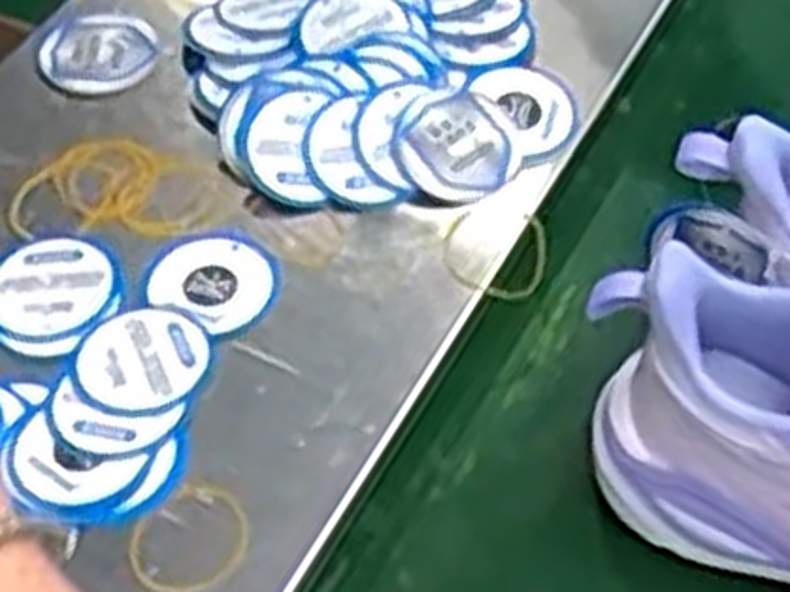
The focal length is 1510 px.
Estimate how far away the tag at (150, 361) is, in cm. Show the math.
Opposite edges: (72, 363), (210, 363)
True span: about 4.9 cm
Span in the image = 210 - 72 = 138 px
Depth = focal length * true span / span in the image = 1510 * 4.9 / 138 = 53.6 cm
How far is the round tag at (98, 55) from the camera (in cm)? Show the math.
Opposite edges: (34, 55), (160, 55)
True span: about 5.3 cm
Span in the image = 160 - 34 = 126 px
Depth = focal length * true span / span in the image = 1510 * 5.3 / 126 = 63.5 cm
